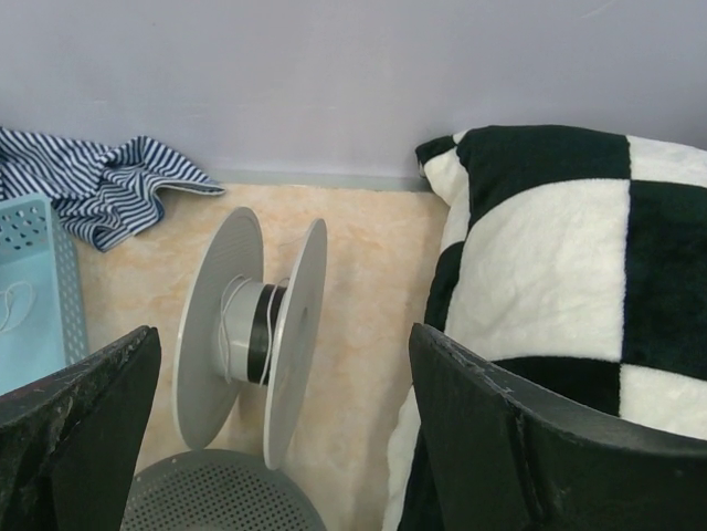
**Relative to the gripper, how far over to the left or right is the spool?
(a) 6 cm to the right (b) 6 cm to the left**
b

**Advance the TCP 5.8 cm along its approach direction: would it remain short of the spool?
(a) Yes (b) No**
a

